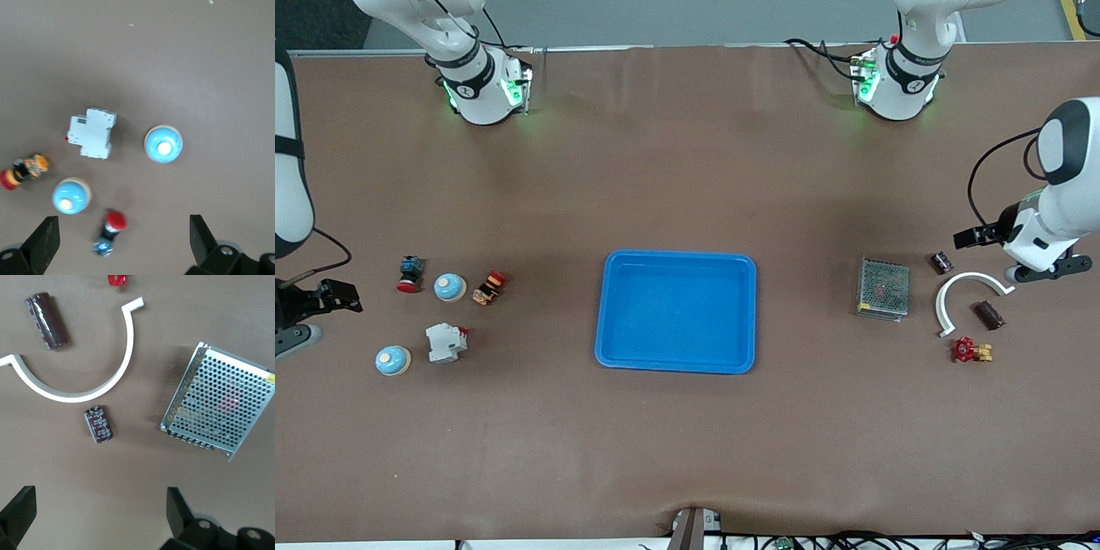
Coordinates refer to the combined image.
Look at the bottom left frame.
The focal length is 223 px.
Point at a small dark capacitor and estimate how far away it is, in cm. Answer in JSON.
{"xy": [99, 425], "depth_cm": 31.0}
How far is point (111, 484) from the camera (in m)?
0.370
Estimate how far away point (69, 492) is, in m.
0.379
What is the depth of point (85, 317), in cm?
28.1
